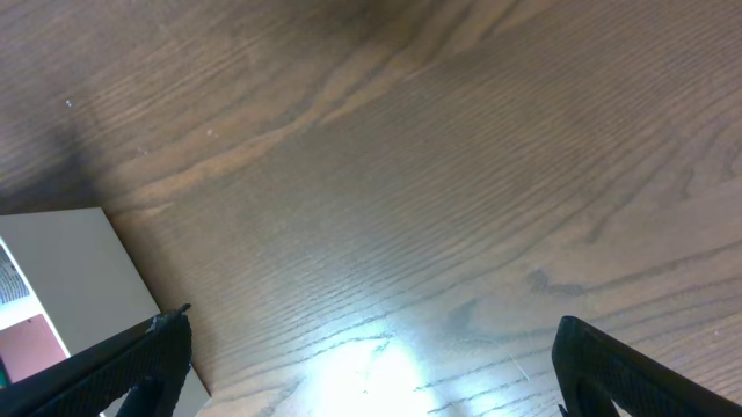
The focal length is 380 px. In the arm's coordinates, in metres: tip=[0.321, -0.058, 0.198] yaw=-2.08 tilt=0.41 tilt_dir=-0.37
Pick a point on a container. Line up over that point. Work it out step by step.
Container: pixel (58, 266)
Going straight down, the gripper lands at: (385, 243)
Error right in the picture ≈ -0.218 m
Error up in the picture ≈ -0.011 m
Picture right, in the arm's axes = (cos(yaw), sin(yaw)) = (cos(-2.08), sin(-2.08)) = (-0.487, -0.873)
Picture up, in the arm's axes = (-sin(yaw), cos(yaw)) = (0.873, -0.487)
Move = error right × picture right + error up × picture up = -0.218 × (-0.487, -0.873) + (-0.011) × (0.873, -0.487) = (0.097, 0.196) m
Goal = tip + move = (0.321, -0.058) + (0.097, 0.196) = (0.418, 0.138) m
Distance to move = √(0.097² + 0.196²) = 0.219 m
Lined up before the move (within 0.02 m)? 0.219 ≥ 0.02, so no
